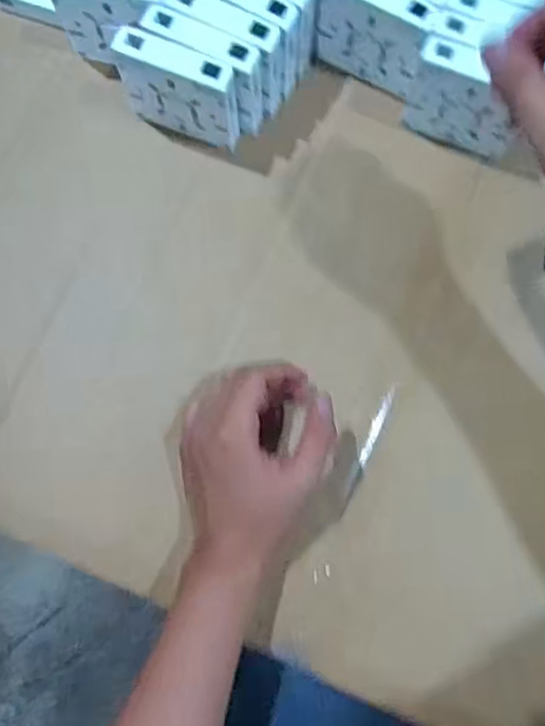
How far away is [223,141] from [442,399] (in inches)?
10.70

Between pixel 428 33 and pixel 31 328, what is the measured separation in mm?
373

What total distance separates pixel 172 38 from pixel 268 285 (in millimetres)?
189

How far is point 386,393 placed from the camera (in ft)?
1.574

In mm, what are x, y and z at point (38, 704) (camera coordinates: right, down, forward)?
(-435, 638, 1162)

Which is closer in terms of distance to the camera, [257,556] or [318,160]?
[257,556]

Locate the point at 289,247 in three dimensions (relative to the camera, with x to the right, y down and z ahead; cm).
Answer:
(1.5, -9.4, 50.5)

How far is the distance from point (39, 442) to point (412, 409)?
29.3 cm

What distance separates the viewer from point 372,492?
0.467 metres

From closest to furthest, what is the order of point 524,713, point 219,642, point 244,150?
point 219,642
point 524,713
point 244,150

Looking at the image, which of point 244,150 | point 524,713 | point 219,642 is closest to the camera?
point 219,642

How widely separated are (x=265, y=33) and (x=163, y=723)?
455mm

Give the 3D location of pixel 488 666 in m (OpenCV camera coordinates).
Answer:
(0.156, 0.219, 0.439)

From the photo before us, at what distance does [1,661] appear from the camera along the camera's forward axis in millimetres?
1172

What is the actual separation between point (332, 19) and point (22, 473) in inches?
16.60

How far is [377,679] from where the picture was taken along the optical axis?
1.438 feet

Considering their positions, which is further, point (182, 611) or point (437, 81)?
point (437, 81)

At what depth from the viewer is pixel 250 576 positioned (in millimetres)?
415

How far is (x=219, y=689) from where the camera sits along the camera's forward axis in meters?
0.395

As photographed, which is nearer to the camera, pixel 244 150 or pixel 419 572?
pixel 419 572

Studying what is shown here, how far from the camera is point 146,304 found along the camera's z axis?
51.5 cm

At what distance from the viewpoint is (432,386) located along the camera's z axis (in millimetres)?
478

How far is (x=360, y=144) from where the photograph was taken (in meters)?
0.504
